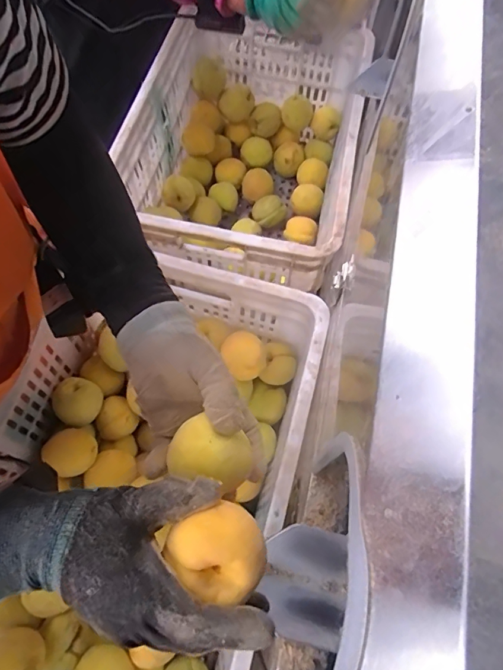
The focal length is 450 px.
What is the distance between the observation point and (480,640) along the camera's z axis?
0.559 feet

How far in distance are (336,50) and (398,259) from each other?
0.756 meters

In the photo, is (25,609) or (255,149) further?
(255,149)

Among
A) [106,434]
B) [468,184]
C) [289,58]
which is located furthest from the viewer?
[289,58]

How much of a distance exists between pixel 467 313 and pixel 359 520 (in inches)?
4.72

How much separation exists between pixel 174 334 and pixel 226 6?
0.498m

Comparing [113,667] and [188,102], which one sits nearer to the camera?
[113,667]

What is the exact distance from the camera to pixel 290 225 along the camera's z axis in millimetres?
896

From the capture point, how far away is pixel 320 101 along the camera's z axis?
3.072ft

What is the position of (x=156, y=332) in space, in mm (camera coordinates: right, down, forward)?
(-77, -2, 367)

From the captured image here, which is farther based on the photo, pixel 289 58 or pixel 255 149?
pixel 255 149

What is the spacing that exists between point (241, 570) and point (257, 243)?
42.9cm

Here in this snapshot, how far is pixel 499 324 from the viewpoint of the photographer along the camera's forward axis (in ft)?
0.743

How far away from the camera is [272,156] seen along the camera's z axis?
0.977 m

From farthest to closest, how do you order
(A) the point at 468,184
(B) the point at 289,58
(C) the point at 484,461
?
(B) the point at 289,58
(A) the point at 468,184
(C) the point at 484,461

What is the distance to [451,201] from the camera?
0.276 meters

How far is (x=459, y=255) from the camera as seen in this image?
0.832 ft

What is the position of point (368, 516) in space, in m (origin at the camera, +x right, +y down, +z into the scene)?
(0.057, 0.088, 0.218)

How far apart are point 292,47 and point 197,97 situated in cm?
20.7

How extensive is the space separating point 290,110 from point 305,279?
0.466 meters

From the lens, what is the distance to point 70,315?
0.397 m

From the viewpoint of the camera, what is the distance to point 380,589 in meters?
0.199

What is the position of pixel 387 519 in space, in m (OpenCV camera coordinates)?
(0.064, 0.087, 0.212)
